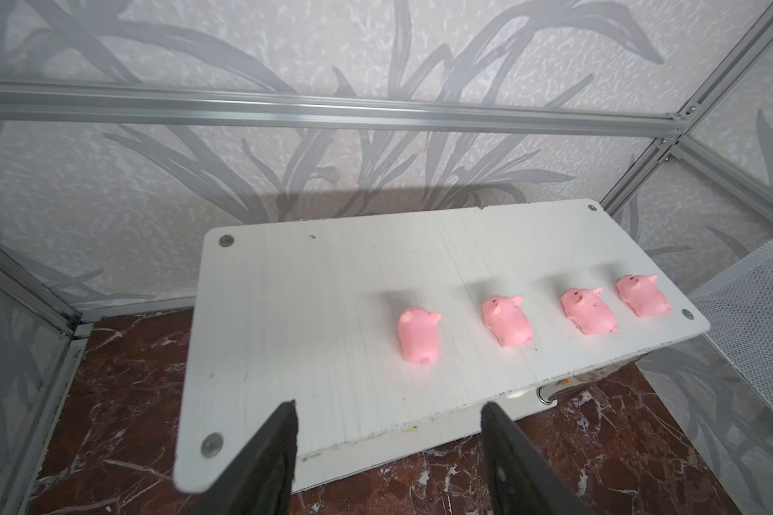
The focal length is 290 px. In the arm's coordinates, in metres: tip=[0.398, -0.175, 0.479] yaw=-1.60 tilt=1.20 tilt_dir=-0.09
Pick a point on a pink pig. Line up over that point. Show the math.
Pink pig: pixel (638, 292)
Going straight down, the gripper lands at: (359, 479)
Offset right in the image: about 0.275 m
Offset up in the image: about 0.147 m
Image right, in the arm's axes = (cos(yaw), sin(yaw)) = (cos(-1.60), sin(-1.60)) = (-0.029, -1.000)
Image up, in the arm's axes = (-sin(yaw), cos(yaw)) = (1.000, -0.029)
Move = offset right * image right + offset up * image up = 0.275 * (-0.029, -1.000) + 0.147 * (1.000, -0.029) = (0.139, -0.279) m
Target = tip + move = (0.398, -0.175) + (0.139, -0.279) = (0.537, -0.454) m
Distance to move = sqrt(0.139^2 + (-0.279)^2) = 0.312 m
Lined up before the move (within 0.02 m)? 0.312 >= 0.02, so no
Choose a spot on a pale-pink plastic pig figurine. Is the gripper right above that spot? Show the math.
Pale-pink plastic pig figurine: pixel (505, 319)
Going straight down, the gripper lands at: (359, 479)
Offset right in the image: about 0.116 m
Offset up in the image: about 0.103 m
Image right, in the arm's axes = (cos(yaw), sin(yaw)) = (cos(-1.60), sin(-1.60)) = (-0.029, -1.000)
Image up, in the arm's axes = (-sin(yaw), cos(yaw)) = (1.000, -0.029)
Move = offset right * image right + offset up * image up = 0.116 * (-0.029, -1.000) + 0.103 * (1.000, -0.029) = (0.100, -0.119) m
Target = tip + move = (0.398, -0.175) + (0.100, -0.119) = (0.498, -0.294) m
Distance to move = sqrt(0.100^2 + (-0.119)^2) = 0.155 m
Lined up (within 0.02 m)? 0.155 >= 0.02, so no
